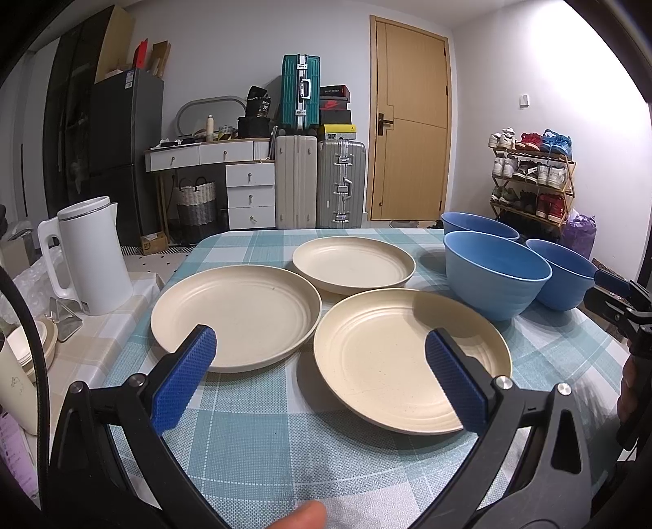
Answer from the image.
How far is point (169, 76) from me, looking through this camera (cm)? approx. 202.1 centimeters
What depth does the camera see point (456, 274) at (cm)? approx. 33.6 centimeters
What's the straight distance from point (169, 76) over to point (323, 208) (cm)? approx. 254.2 centimeters
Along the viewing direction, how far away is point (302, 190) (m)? approx. 2.208 meters
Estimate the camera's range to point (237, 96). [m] approx. 2.302 meters
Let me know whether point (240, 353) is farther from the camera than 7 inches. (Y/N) Y
